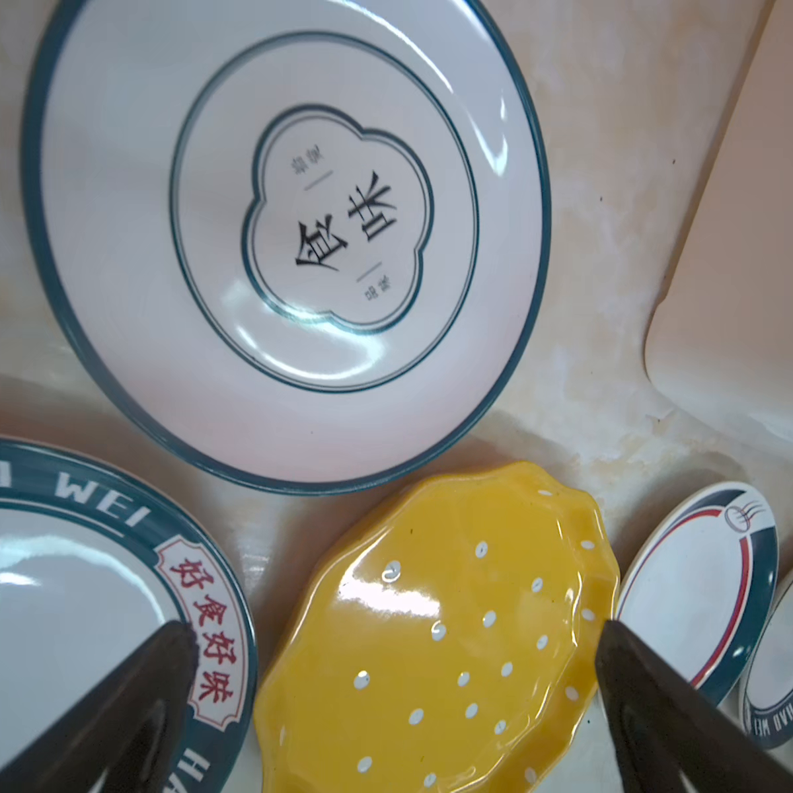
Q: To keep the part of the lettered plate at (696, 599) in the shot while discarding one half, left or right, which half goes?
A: left
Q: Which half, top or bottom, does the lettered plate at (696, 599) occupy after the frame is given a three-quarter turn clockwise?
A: top
